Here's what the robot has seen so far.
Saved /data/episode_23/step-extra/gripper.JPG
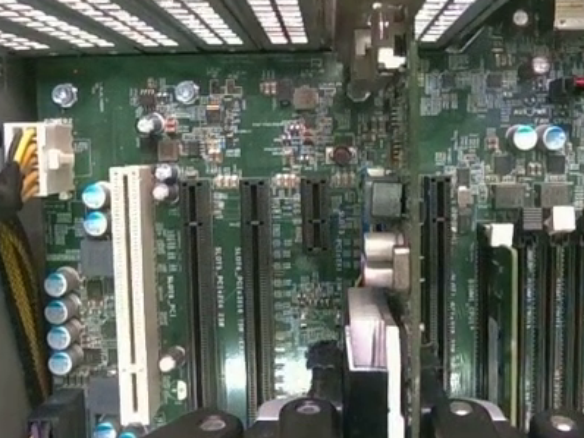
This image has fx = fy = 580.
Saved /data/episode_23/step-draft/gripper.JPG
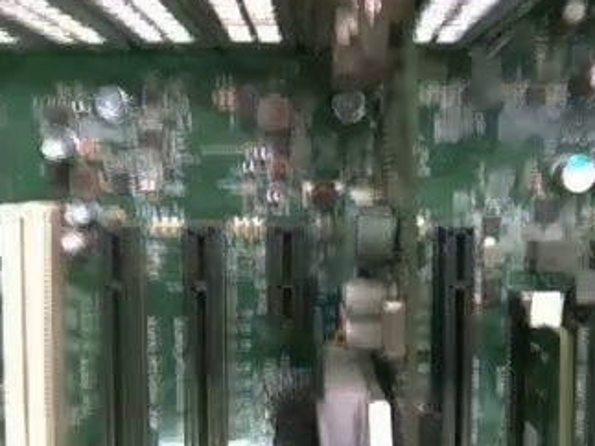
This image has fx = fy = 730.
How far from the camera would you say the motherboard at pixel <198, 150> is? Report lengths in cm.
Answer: 18.1
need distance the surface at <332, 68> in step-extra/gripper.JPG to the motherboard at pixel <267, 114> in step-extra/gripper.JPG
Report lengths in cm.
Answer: 2.7
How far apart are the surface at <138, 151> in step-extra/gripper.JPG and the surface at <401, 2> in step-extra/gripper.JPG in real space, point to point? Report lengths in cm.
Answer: 11.3
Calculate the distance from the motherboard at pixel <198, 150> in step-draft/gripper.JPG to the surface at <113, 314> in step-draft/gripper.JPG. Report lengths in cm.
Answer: 4.6
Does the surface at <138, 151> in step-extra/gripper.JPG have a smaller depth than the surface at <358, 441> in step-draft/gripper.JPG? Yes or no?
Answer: No.
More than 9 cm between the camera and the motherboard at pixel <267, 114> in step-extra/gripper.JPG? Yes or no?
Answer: Yes.
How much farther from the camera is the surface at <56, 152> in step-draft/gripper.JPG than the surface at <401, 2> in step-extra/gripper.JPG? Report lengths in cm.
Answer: 5.4
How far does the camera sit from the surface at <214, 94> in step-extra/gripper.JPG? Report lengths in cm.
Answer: 19.8
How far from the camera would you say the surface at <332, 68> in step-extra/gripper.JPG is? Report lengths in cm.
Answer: 19.5
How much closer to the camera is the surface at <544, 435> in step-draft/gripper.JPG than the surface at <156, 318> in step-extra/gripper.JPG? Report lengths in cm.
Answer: 4.1
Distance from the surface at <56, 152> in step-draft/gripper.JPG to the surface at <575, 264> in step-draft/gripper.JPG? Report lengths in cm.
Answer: 13.0
